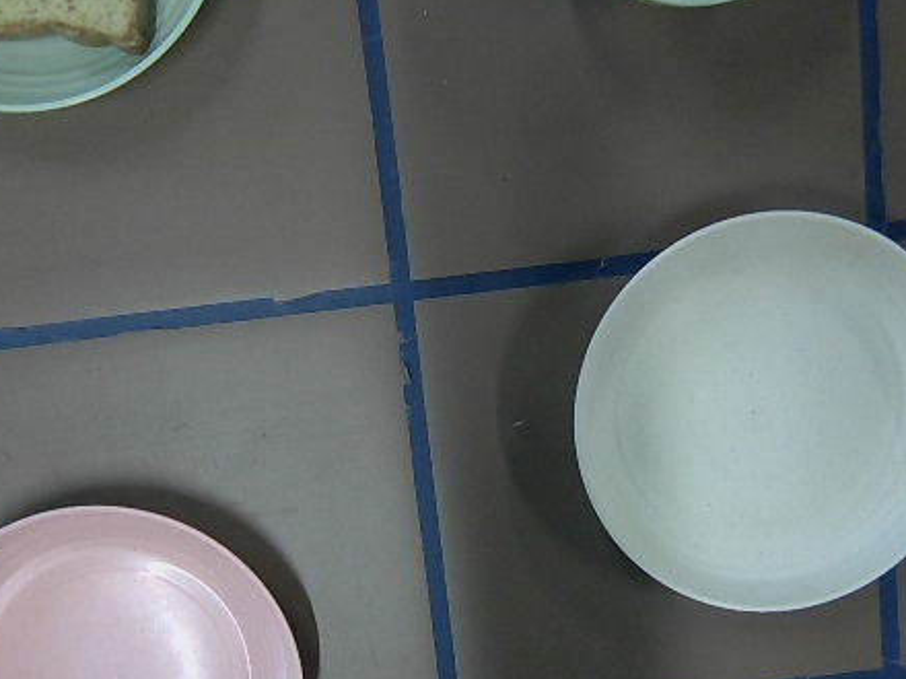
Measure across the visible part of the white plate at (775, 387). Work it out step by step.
Real size ≈ 20.3 cm
Edges: (775, 212), (775, 610)
Apparent size = 610 − 212 = 398 px
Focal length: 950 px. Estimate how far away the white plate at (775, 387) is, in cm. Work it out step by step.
Distance = focal length × real size ÷ apparent size = 950 × 20.3 ÷ 398 = 48.5 cm
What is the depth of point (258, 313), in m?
0.483
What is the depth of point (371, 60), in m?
0.466
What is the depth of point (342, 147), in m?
0.472
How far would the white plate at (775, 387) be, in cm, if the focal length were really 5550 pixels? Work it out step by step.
Distance = focal length × real size ÷ apparent size = 5550 × 20.3 ÷ 398 = 283.1 cm
